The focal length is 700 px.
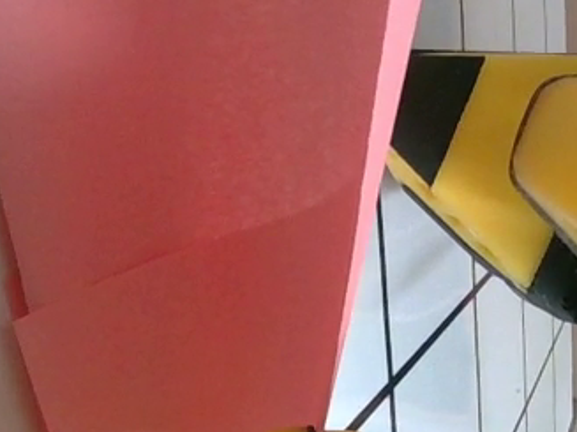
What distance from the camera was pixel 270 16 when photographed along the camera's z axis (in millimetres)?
79

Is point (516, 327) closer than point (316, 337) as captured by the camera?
No

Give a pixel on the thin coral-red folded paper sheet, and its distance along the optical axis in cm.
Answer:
(203, 103), 8.3 cm

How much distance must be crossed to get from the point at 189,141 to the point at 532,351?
0.379m

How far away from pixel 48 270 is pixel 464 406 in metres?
0.233

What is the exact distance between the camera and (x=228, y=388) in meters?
0.093

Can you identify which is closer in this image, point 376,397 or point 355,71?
point 355,71

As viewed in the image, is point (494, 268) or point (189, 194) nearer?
point (189, 194)

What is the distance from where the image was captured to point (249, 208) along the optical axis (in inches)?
3.38

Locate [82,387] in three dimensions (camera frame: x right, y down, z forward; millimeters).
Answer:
(-28, 23, 95)

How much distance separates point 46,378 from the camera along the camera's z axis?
0.095 m

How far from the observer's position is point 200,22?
0.081 metres

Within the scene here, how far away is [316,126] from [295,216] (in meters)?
0.011

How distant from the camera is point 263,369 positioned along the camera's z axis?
9.2 cm

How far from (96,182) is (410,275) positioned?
0.158 m

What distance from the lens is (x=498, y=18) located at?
1.099 feet

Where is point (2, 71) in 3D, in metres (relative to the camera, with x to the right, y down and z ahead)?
(-0.035, -0.018, 0.086)

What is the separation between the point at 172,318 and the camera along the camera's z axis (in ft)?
0.299
